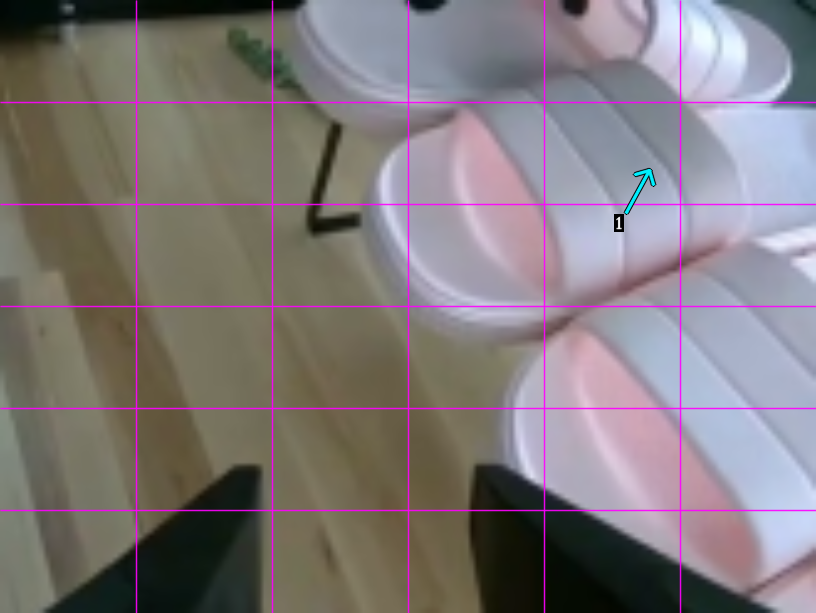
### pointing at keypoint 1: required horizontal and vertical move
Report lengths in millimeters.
108 millimeters to the right, 23 millimeters up

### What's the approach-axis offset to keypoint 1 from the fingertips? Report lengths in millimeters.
178 millimeters

